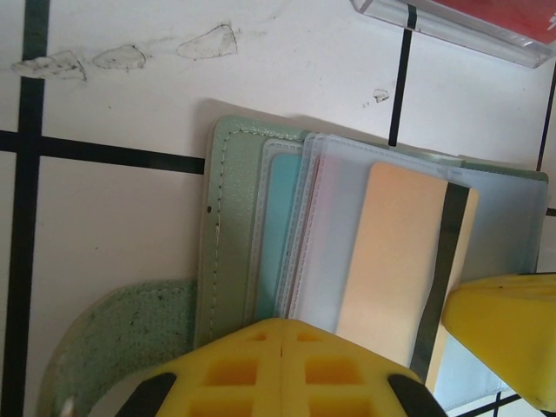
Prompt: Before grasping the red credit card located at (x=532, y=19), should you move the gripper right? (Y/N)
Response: Y

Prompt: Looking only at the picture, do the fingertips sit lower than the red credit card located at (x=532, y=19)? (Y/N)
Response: Y.

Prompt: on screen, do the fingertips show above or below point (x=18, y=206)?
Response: In the shot, the fingertips are below point (x=18, y=206).

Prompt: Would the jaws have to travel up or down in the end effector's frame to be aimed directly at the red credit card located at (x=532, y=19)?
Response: The gripper should go up.

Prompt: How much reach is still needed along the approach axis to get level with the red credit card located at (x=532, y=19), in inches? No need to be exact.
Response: It's 3 in.

